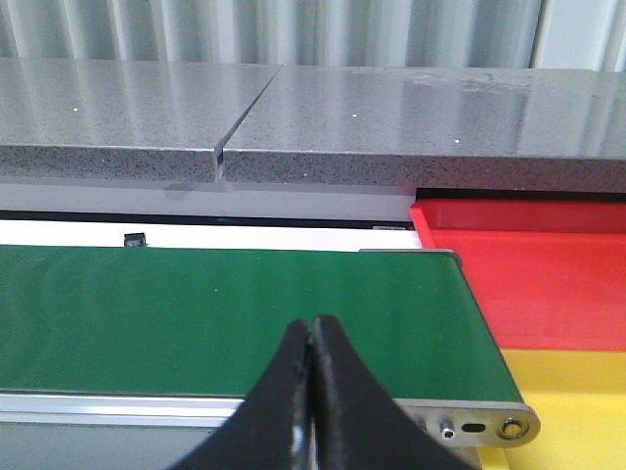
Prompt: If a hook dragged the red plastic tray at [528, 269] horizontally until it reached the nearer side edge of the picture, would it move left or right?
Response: Right

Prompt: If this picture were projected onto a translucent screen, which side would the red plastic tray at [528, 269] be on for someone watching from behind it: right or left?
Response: Left

